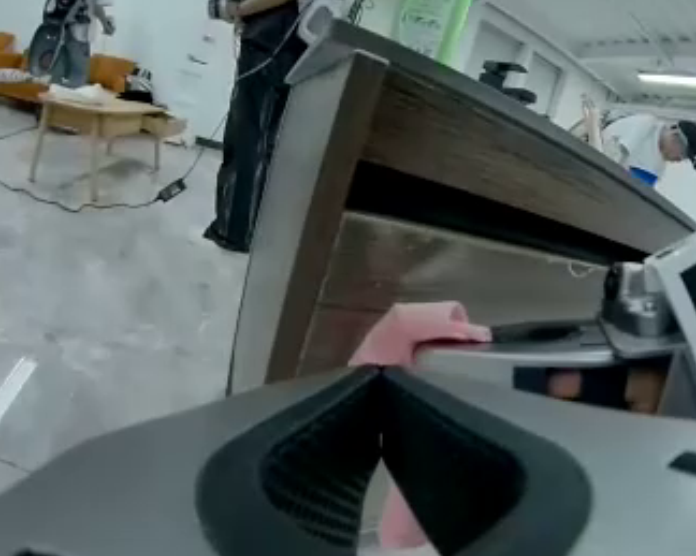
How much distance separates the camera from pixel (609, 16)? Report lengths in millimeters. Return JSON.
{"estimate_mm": 2154}
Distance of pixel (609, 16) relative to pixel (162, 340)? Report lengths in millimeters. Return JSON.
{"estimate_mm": 4647}
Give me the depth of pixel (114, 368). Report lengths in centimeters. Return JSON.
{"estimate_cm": 75.2}
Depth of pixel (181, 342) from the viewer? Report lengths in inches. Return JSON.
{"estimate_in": 35.8}
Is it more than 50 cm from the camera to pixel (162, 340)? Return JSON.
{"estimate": true}
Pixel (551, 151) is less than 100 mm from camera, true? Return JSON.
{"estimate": false}
